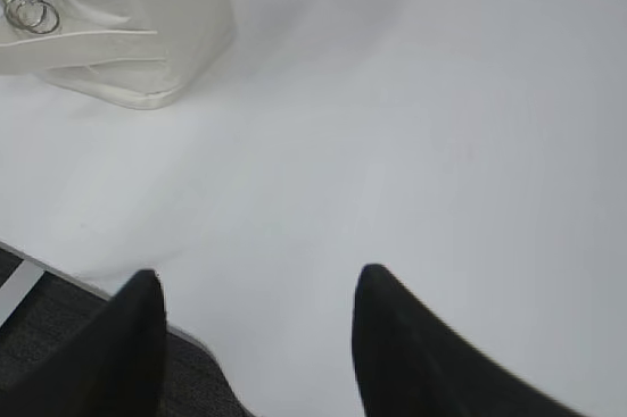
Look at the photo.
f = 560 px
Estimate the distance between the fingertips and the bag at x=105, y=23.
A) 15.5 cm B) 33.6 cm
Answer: B) 33.6 cm
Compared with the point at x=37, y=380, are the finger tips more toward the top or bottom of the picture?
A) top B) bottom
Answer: A) top
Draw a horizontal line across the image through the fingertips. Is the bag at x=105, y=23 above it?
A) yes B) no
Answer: A) yes
